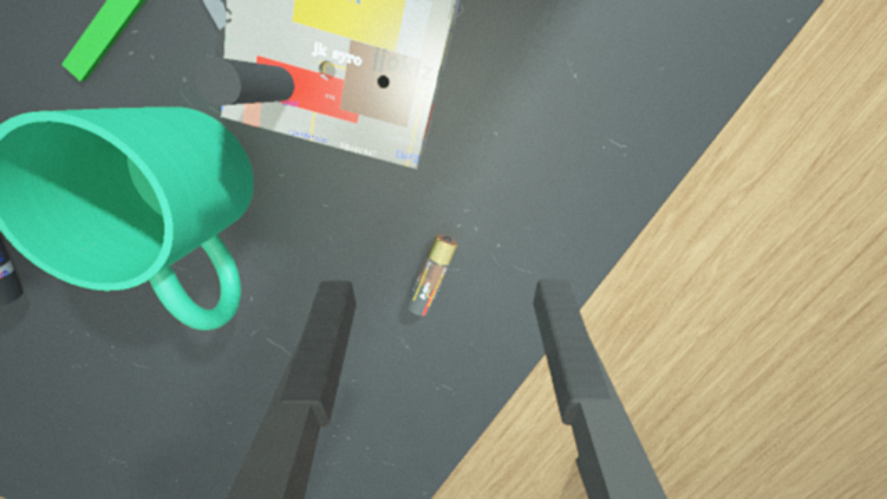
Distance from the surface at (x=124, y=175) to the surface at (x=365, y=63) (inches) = 6.5
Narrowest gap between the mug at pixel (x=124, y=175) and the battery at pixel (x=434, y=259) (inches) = 3.7
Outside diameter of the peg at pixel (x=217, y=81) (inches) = 0.5
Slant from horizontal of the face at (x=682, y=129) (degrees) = 0
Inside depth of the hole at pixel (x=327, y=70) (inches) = 0.2
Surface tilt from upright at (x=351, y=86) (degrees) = 90
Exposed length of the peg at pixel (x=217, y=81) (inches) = 1.6
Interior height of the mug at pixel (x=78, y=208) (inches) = 2.7
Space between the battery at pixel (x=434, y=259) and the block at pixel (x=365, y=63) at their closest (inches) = 2.0
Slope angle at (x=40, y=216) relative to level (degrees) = 90
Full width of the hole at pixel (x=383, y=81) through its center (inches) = 0.2
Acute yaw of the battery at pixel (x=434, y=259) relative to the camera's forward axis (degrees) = 20
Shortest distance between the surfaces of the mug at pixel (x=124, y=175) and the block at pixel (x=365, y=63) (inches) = 1.3
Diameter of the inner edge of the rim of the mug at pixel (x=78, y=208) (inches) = 2.6
